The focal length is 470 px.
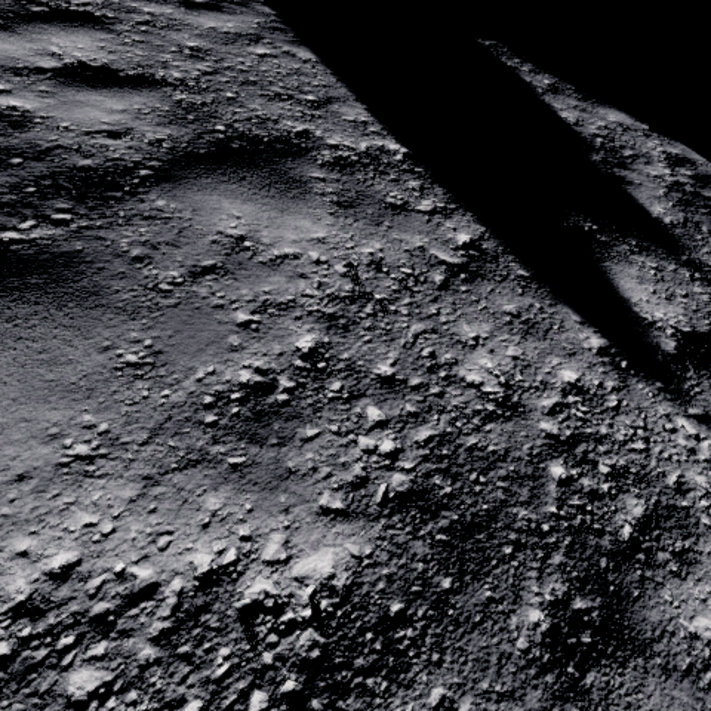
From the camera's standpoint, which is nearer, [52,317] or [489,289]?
[52,317]

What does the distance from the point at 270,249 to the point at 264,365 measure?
723mm

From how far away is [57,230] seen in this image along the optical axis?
214 centimetres

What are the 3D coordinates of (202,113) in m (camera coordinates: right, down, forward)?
(-0.99, -1.60, 3.07)

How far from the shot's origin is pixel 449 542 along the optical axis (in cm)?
158

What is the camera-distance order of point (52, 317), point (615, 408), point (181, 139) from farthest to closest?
point (181, 139) → point (615, 408) → point (52, 317)

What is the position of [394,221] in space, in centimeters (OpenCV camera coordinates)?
(24, -80, 274)

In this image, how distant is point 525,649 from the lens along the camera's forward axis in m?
1.42

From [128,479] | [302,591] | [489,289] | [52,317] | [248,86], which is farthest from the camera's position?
[248,86]

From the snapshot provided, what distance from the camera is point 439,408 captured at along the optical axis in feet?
6.31

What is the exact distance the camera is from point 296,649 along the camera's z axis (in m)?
1.32

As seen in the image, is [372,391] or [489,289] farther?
[489,289]

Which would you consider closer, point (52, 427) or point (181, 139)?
point (52, 427)

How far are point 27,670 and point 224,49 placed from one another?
13.8 ft

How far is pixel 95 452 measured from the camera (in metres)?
1.55

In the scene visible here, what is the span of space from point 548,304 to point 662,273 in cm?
115

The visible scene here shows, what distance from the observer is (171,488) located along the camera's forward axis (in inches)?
60.1

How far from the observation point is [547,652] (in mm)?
1426

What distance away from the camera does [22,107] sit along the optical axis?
269cm

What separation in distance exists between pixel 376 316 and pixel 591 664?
57.6 inches

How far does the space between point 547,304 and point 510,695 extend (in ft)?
5.91

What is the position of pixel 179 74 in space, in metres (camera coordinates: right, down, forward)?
(-1.25, -2.03, 3.36)

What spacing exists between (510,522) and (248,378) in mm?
1079
